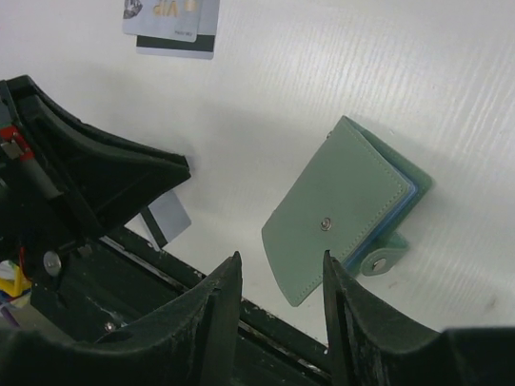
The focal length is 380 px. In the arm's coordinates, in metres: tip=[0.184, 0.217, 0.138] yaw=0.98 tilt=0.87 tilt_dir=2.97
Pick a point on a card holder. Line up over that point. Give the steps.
Card holder: pixel (358, 188)
Going straight down, the gripper lands at: (344, 235)
Error right in the image ~ 0.006 m
Error up in the image ~ 0.027 m
Image right, in the arm's axes = (cos(yaw), sin(yaw)) = (cos(0.98), sin(0.98)) = (0.557, 0.830)
Image up, in the arm's axes = (-sin(yaw), cos(yaw)) = (-0.830, 0.557)
Move = error right * image right + error up * image up = 0.006 * (0.557, 0.830) + 0.027 * (-0.830, 0.557) = (-0.019, 0.020) m
New position = tip + move = (0.184, 0.217) + (-0.019, 0.020) = (0.165, 0.237) m
Distance to move = sqrt((-0.019)**2 + 0.020**2) = 0.028 m
Lined up before the move (within 0.02 m)? 0.028 >= 0.02, so no
